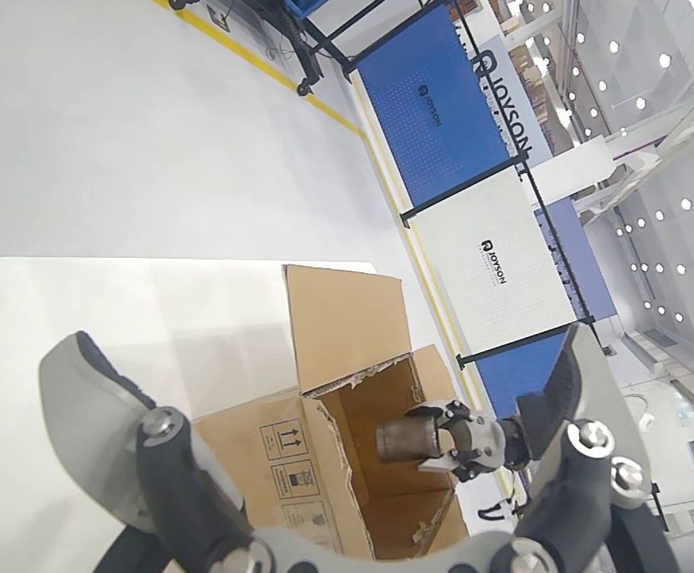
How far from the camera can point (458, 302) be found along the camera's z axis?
3.219 metres

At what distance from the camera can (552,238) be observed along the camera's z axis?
9.597ft

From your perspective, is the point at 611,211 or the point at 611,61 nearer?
the point at 611,61

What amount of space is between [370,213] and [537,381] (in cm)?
189.3

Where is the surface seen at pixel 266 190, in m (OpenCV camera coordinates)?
(-0.378, -0.447, 1.863)

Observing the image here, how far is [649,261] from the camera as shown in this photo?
579.6 centimetres

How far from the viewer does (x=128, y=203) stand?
4.001 feet

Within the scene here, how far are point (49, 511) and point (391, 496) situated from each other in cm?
48.3

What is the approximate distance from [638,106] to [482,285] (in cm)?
447.9

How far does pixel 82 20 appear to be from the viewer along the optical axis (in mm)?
1340

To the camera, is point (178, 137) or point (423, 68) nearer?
point (178, 137)

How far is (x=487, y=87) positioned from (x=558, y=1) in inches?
148.21

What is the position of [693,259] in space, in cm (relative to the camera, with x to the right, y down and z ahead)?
(550.1, -45.8, 541.4)

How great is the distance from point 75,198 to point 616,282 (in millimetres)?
7244

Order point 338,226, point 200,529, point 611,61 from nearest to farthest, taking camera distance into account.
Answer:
point 200,529, point 338,226, point 611,61

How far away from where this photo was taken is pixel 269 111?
2192mm

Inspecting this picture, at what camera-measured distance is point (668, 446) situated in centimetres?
524.0

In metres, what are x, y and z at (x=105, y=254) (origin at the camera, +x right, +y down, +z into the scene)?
(-0.654, -0.086, 1.090)

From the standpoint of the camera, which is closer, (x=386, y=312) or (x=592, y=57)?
(x=386, y=312)

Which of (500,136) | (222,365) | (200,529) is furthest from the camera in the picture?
(500,136)

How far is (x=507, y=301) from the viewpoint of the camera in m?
3.001

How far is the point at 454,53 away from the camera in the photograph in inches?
123.43

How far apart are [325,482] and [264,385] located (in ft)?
0.730
